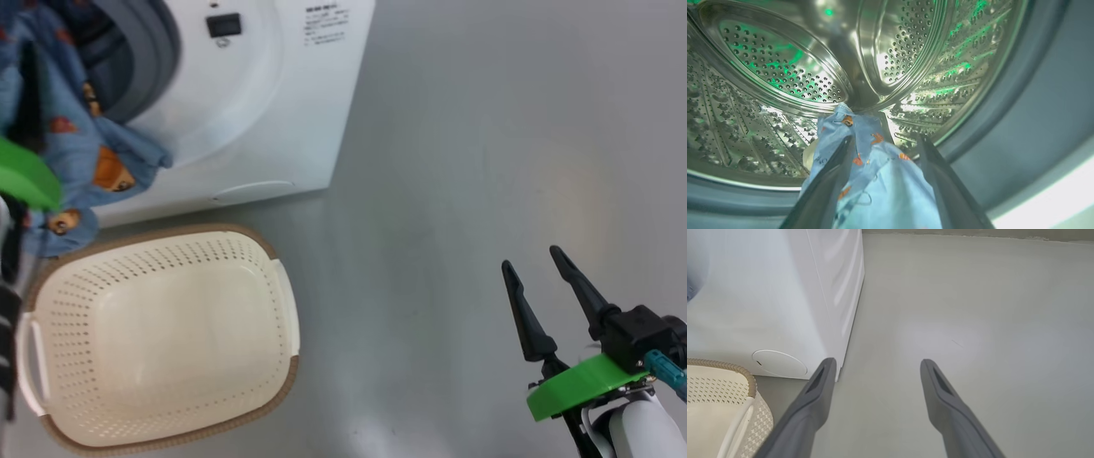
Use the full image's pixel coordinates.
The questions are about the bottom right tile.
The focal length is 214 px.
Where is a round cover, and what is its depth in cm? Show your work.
Position in the image: (778, 363)
Opposite edges: (752, 355), (806, 372)
Size in pixels = √((806 − 752)² + (372 − 355)²) = 57 px
True size ≈ 10.3 cm
Depth = focal length × true size ÷ size in pixels = 214 × 10.3 ÷ 57 = 38.7 cm
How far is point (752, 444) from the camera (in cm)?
31.6
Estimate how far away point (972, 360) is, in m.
0.47
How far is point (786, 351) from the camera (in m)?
0.37
